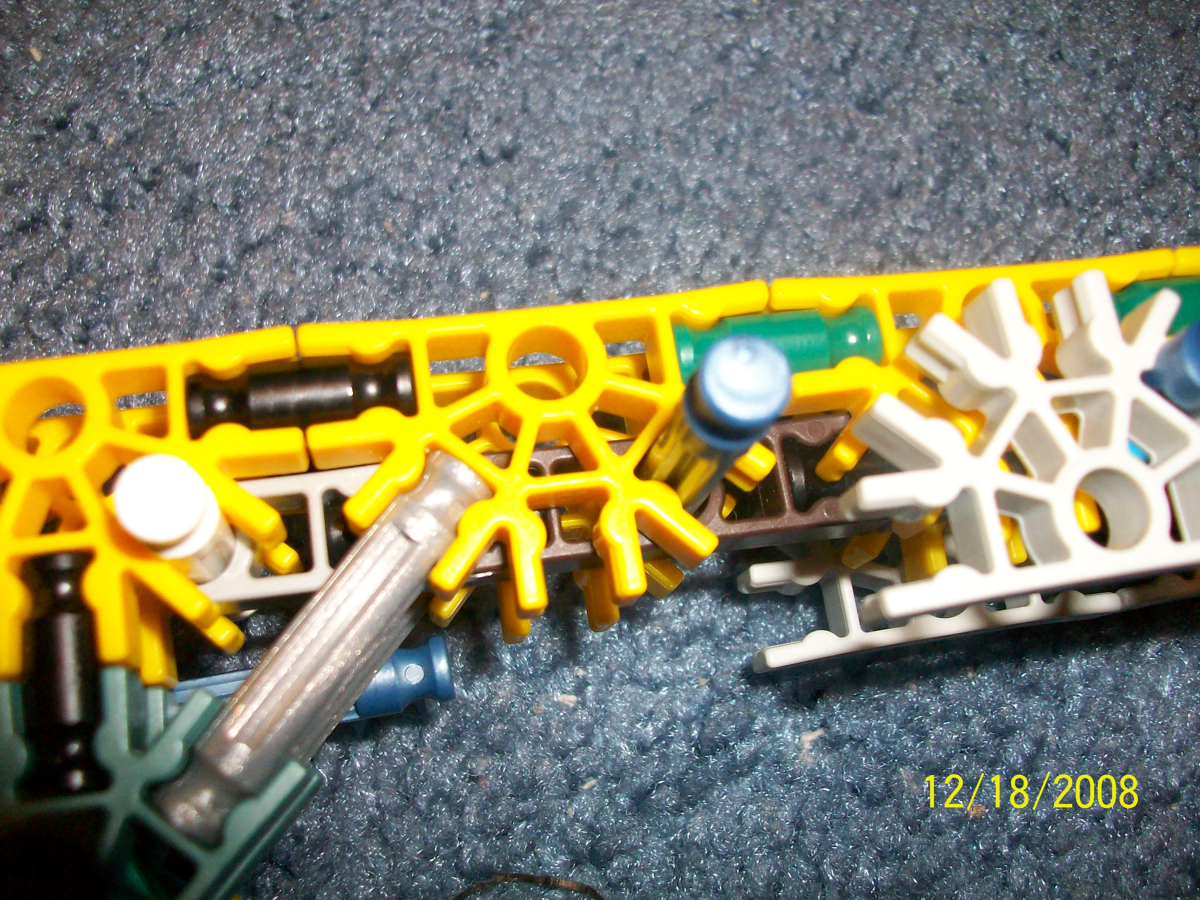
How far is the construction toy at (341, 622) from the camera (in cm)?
8.9
